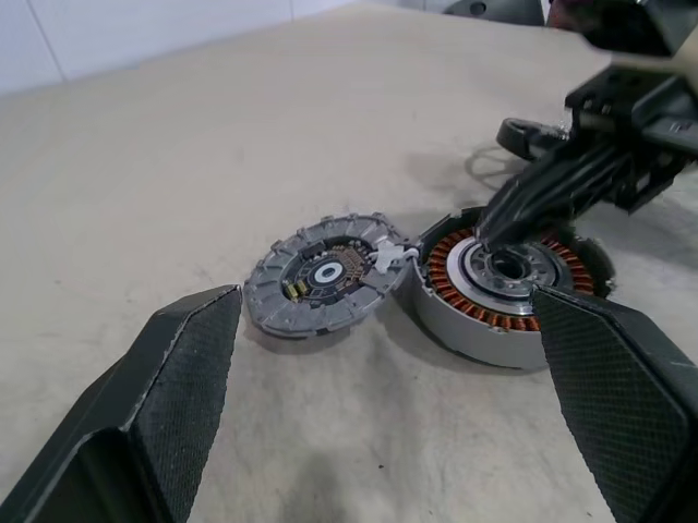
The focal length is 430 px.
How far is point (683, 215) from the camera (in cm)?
27.6
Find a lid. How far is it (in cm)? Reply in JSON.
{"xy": [321, 278], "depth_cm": 22.4}
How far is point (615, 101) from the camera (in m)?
0.19
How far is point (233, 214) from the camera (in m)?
0.30
